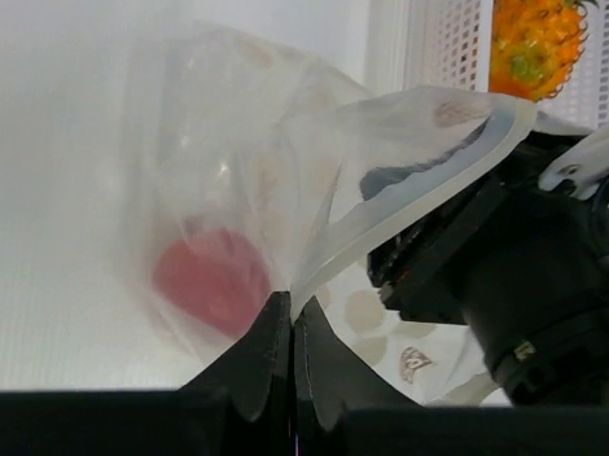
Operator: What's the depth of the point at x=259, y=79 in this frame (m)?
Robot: 0.407
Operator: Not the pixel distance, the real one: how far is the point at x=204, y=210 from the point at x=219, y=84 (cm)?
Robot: 9.8
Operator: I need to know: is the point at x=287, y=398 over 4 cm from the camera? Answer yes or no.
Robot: Yes.
